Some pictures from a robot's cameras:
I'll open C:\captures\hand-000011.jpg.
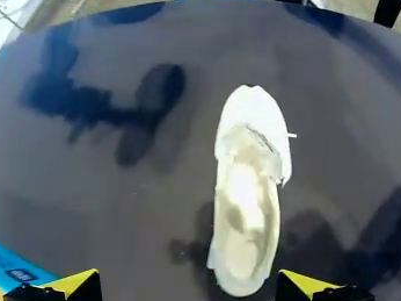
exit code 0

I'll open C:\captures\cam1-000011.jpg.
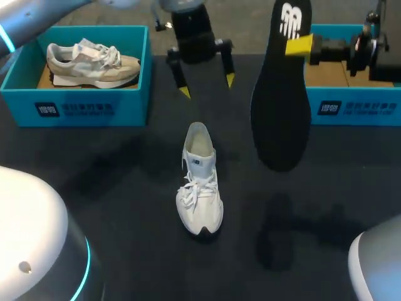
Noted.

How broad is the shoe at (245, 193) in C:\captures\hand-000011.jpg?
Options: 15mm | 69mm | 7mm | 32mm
69mm
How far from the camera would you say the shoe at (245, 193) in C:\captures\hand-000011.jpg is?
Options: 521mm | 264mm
264mm
